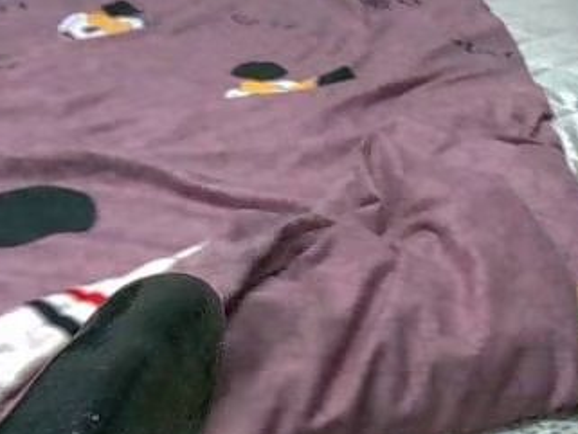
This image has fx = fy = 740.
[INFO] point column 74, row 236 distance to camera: 50.0 cm
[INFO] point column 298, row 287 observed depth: 32.8 cm
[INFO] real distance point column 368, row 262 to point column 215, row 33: 62.0 cm
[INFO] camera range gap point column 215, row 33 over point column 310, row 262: 56.4 cm
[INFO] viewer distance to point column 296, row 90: 70.8 cm
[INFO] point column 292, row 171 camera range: 54.5 cm
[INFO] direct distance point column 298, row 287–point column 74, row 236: 22.2 cm
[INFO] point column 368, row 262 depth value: 35.5 cm
